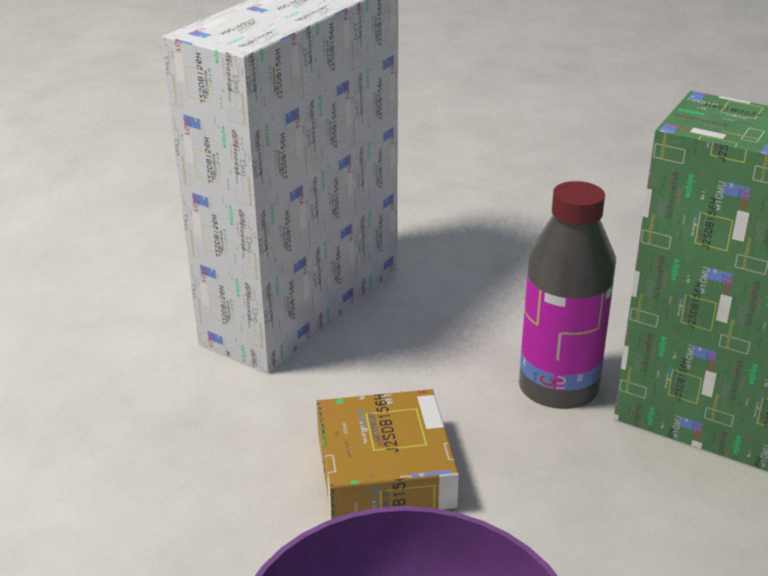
So which is further, the spot at pixel 524,42 or the spot at pixel 613,455?
Answer:
the spot at pixel 524,42
For this image, determine the depth of the spot at pixel 602,301.
Answer:
25.5 inches
the box seen at 385,452 further than 54 inches from cam
Answer:
no
